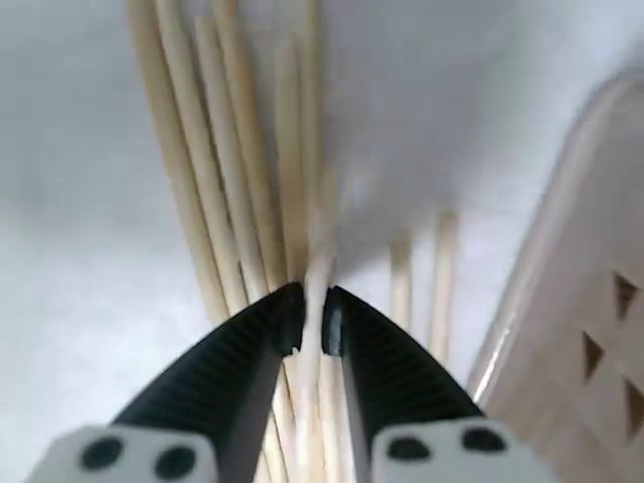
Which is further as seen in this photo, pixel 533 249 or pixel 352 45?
pixel 533 249

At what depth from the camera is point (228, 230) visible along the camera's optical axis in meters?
0.140

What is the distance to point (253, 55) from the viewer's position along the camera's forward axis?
0.399 ft

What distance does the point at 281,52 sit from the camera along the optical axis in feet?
0.395

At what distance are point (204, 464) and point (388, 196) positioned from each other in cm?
9.2

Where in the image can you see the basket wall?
[574,303]

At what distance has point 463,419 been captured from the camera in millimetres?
85

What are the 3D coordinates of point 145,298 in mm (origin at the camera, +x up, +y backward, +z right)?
(-20, -146, -55)

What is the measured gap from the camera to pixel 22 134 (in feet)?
0.397

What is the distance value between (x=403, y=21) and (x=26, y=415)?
0.174 metres

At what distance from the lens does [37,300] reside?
143 mm

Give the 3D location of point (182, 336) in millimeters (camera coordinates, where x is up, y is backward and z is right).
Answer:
(-34, -152, -45)

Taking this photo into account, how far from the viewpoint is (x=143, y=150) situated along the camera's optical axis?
5.01 inches

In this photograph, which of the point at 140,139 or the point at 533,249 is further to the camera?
the point at 533,249

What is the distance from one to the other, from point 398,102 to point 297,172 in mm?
35

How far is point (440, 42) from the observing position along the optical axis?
0.122m

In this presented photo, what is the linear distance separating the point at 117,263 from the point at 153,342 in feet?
0.100
